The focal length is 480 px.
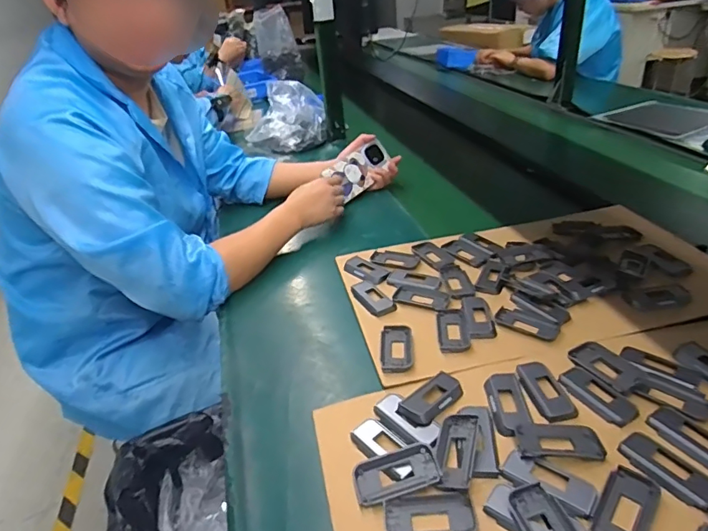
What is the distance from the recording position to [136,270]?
0.652 meters

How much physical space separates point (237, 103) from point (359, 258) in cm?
106.4

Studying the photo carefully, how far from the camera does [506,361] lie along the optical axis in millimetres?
539

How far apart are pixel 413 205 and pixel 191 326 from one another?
470 mm

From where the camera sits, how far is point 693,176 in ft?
3.428

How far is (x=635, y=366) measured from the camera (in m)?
0.505

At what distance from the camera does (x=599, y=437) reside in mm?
444

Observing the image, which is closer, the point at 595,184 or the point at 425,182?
the point at 425,182

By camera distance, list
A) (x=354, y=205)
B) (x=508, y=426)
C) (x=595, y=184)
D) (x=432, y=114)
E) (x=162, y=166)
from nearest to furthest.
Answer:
(x=508, y=426)
(x=162, y=166)
(x=354, y=205)
(x=595, y=184)
(x=432, y=114)

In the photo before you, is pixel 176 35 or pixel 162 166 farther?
pixel 162 166

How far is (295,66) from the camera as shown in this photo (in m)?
1.835

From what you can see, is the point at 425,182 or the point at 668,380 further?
the point at 425,182

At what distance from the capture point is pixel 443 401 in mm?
496

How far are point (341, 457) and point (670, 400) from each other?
0.330 metres

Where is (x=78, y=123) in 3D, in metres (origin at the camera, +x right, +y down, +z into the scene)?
(-0.357, -0.184, 0.625)

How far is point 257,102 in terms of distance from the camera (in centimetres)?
172.3

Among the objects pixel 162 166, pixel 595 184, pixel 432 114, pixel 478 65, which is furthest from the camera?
pixel 432 114

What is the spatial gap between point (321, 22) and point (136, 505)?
102.5cm

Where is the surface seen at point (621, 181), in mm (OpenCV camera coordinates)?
(772, -244, 1395)

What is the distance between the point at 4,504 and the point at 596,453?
1485 mm

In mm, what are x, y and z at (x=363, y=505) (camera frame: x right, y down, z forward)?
(8, 209, 420)

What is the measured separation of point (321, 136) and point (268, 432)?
90.2 centimetres

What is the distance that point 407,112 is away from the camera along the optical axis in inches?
97.26
